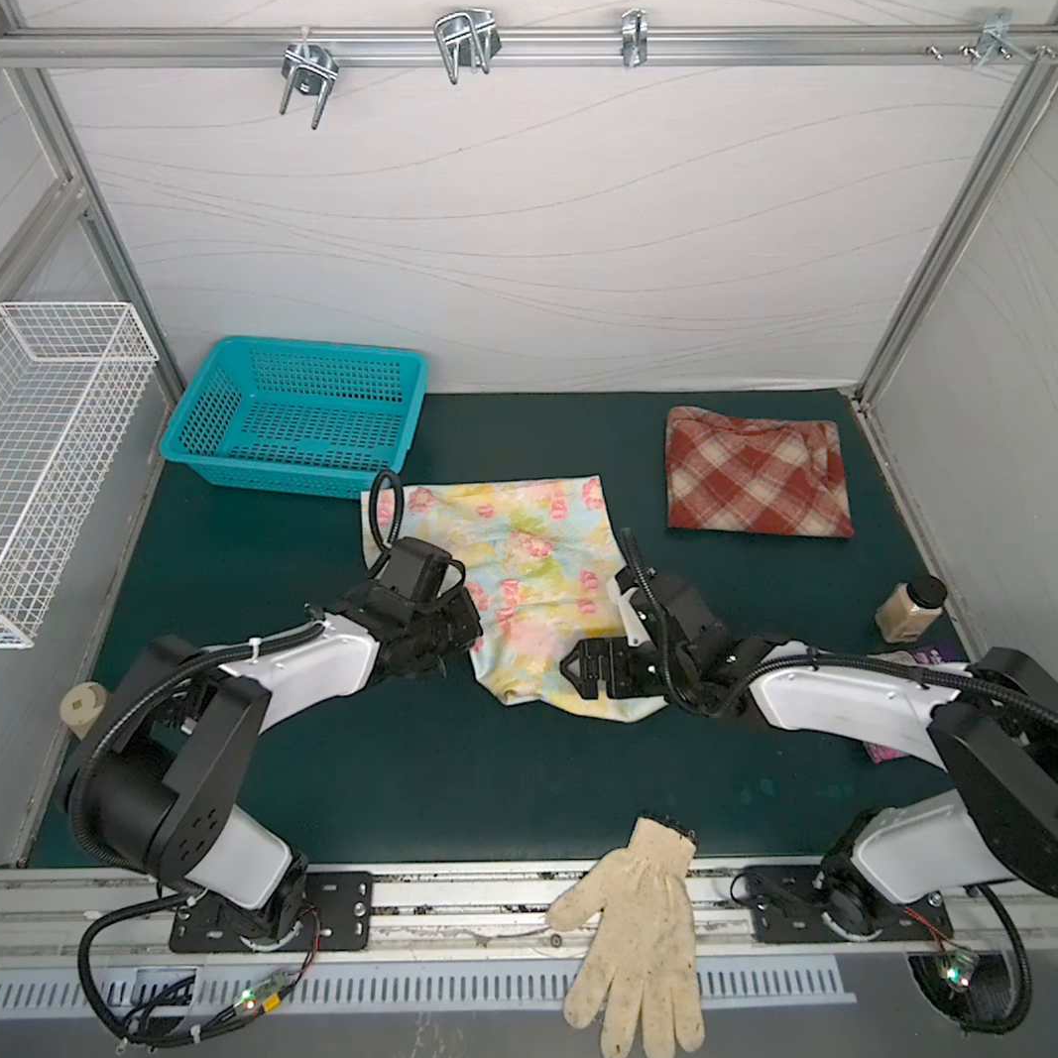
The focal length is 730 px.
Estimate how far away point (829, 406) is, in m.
1.255
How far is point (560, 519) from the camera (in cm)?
106.4
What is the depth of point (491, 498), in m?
1.084
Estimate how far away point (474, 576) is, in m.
0.971
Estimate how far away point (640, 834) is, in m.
0.792
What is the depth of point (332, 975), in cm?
71.5
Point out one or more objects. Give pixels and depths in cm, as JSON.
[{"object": "red plaid skirt", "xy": [753, 476], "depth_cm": 109.9}, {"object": "white ventilation grille strip", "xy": [5, 992], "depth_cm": 71.0}, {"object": "metal bracket with screws", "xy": [995, 39], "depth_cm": 78.5}, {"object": "horizontal aluminium rail", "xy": [499, 44], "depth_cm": 78.7}, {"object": "small metal clip", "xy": [634, 42], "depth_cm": 80.1}, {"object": "metal double hook", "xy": [470, 36], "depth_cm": 78.9}]
